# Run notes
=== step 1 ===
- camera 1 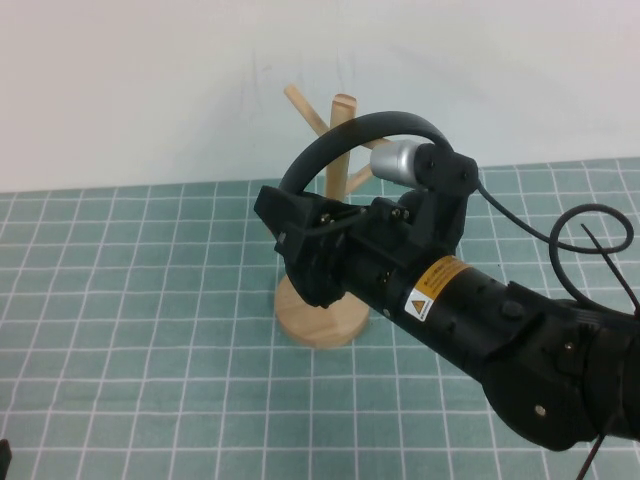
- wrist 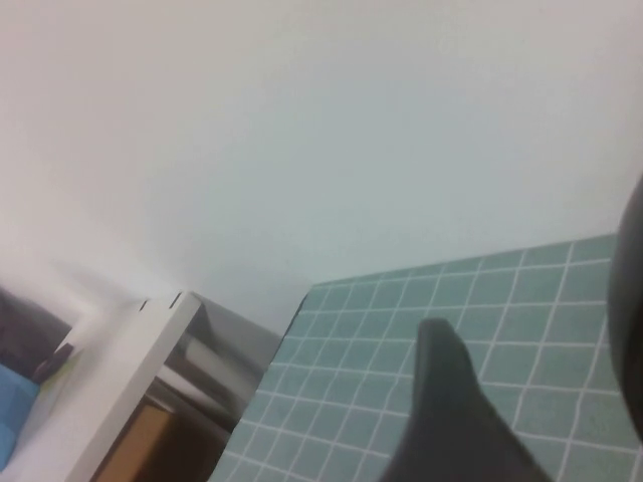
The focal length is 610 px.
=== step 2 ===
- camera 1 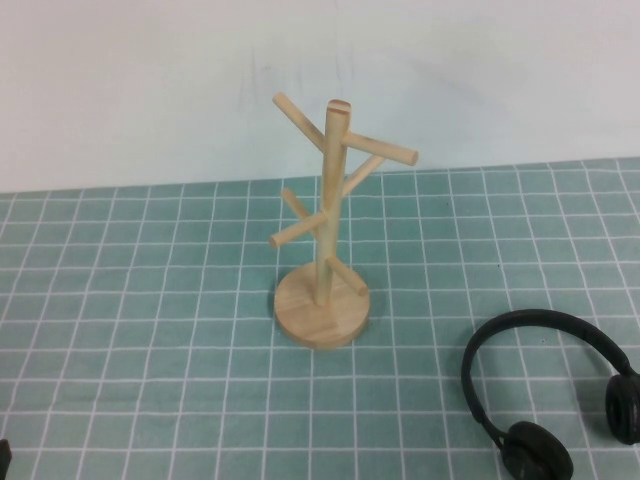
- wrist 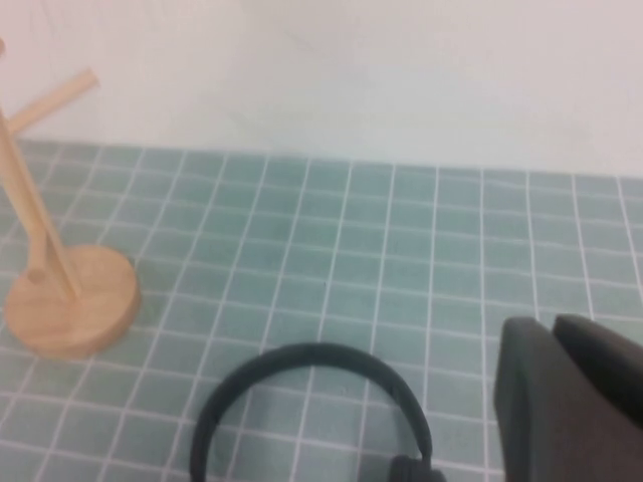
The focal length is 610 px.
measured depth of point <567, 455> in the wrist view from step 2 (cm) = 7.1
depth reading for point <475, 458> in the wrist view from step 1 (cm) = 7.2
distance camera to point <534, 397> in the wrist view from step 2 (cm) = 8.5
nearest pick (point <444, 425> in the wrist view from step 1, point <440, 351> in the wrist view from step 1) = point <444, 425> in the wrist view from step 1
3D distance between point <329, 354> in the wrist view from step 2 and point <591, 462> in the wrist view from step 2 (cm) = 38.0
